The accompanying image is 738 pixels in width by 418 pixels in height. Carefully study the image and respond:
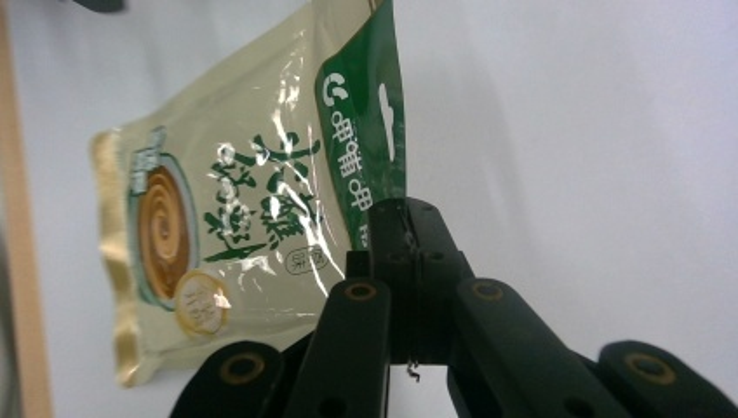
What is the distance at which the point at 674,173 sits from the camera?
0.612ft

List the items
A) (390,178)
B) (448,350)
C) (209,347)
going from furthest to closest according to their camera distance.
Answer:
(209,347), (390,178), (448,350)

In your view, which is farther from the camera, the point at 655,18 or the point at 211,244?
the point at 655,18

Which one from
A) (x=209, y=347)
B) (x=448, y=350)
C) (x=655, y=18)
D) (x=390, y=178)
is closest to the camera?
(x=448, y=350)

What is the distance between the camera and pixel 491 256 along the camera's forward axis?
0.18m

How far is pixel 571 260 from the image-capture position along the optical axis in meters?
0.18

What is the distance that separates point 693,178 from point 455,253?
174 mm

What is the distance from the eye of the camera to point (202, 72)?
203mm

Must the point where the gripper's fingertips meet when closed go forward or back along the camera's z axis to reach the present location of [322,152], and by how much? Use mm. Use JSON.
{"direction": "forward", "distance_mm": 54}

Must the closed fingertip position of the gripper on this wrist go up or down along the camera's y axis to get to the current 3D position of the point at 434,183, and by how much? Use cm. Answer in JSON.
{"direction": "up", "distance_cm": 1.9}

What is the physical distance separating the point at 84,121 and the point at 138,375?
135 millimetres

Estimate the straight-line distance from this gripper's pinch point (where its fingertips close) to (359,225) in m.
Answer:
0.05

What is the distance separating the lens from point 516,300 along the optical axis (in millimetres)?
71

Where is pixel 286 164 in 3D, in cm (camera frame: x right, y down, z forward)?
(-3.7, -2.0, 17.0)

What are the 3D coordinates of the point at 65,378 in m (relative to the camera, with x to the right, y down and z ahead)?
(-0.148, 0.083, 0.184)

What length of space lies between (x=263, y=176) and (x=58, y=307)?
0.419 ft

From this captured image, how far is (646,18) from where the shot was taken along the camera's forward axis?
198 millimetres

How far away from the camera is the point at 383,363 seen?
0.182 ft

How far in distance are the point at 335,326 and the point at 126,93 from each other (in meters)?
0.20

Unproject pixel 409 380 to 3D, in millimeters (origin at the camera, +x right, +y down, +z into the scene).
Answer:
(19, 81, 177)

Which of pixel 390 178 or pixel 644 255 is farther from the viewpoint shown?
pixel 644 255

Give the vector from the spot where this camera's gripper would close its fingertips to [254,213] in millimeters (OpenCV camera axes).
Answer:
(-59, -4, 56)

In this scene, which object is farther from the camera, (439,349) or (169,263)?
(169,263)

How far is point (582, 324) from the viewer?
0.18m

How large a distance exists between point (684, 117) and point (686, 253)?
0.07 meters

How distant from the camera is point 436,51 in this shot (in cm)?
19.9

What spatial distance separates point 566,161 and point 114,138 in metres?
0.23
